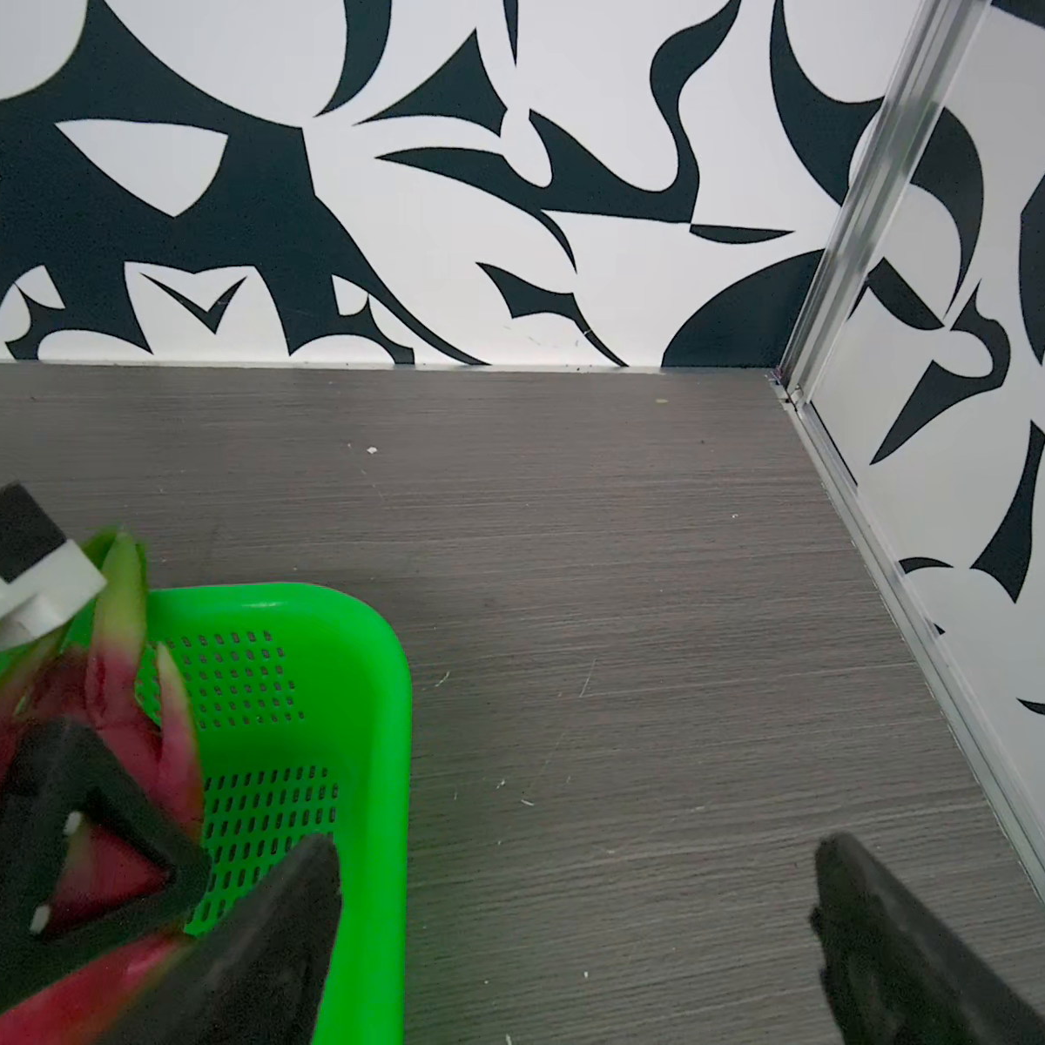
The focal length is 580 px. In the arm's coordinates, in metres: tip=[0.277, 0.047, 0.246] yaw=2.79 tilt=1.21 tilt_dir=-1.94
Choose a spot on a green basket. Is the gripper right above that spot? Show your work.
Green basket: at (290, 658)
Where the gripper would land: (549, 1015)
Offset right in the image: about -0.137 m
Offset up in the image: about 0.130 m
Image right, in the arm's axes = (cos(yaw), sin(yaw)) = (cos(2.79), sin(2.79)) = (-0.939, 0.344)
Image up, in the arm's axes = (-sin(yaw), cos(yaw)) = (-0.344, -0.939)
Move = offset right * image right + offset up * image up = -0.137 * (-0.939, 0.344) + 0.130 * (-0.344, -0.939) = (0.084, -0.169) m
Target = tip + move = (0.277, 0.047) + (0.084, -0.169) = (0.361, -0.122) m
Distance to move = sqrt(0.084^2 + (-0.169)^2) = 0.189 m
Lined up (within 0.02 m)? 0.189 >= 0.02, so no
